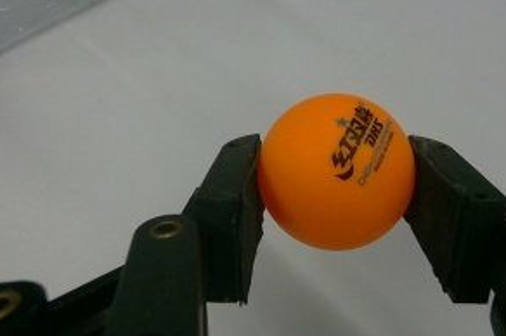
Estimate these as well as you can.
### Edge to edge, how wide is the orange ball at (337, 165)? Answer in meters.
0.034 m

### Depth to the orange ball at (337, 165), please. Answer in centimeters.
7.8 cm

